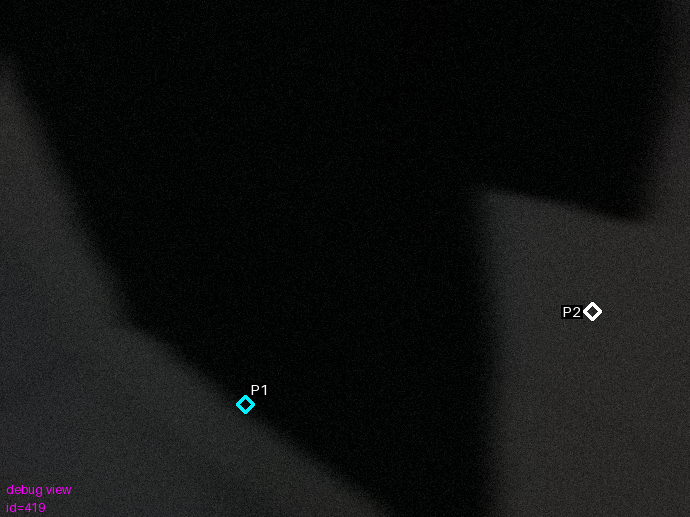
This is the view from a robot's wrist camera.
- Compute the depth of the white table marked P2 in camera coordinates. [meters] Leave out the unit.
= 0.307
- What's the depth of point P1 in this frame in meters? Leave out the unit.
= 0.752
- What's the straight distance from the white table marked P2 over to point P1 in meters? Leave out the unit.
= 0.523
